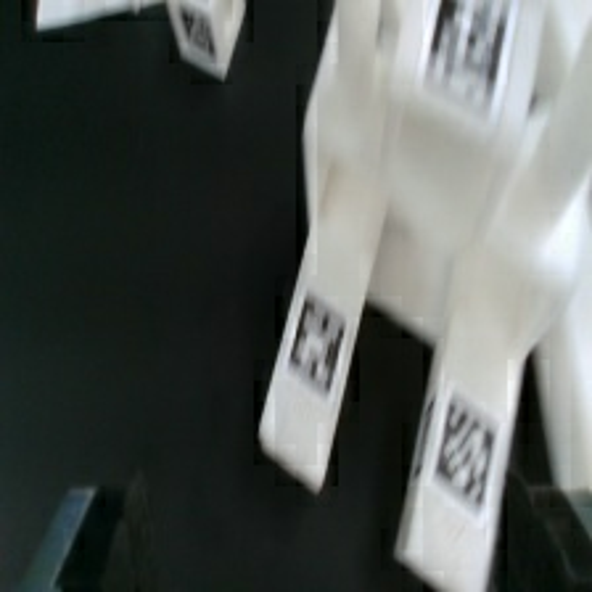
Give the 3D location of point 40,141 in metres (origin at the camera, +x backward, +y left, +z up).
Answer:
(-0.256, 0.159, 0.052)

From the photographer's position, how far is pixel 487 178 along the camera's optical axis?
0.440 ft

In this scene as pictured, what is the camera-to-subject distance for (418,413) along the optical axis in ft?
0.67

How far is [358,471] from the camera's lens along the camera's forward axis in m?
0.20

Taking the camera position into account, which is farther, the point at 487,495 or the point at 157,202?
the point at 157,202

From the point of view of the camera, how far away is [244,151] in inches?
9.53

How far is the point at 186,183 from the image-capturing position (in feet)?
0.79

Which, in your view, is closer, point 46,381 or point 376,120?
point 376,120

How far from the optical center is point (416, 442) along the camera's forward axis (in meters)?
0.20

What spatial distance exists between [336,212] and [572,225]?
92mm

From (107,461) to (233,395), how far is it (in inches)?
2.63

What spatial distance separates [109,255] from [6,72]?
0.11m

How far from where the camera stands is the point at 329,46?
164 millimetres

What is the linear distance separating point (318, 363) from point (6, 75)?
237mm

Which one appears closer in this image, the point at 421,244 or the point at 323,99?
the point at 323,99

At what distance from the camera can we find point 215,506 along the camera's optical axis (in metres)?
0.20

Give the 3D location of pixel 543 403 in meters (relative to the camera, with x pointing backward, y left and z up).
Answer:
(-0.200, -0.116, -0.030)

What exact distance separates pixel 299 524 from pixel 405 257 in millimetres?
92

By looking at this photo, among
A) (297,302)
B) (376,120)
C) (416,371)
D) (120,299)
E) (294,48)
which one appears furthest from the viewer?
(294,48)

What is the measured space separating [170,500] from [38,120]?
16.2 cm

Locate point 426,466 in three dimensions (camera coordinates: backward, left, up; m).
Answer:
(-0.170, -0.052, -0.040)

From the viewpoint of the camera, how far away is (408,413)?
0.674ft

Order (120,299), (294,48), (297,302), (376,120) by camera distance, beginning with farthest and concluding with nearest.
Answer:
(294,48), (120,299), (297,302), (376,120)
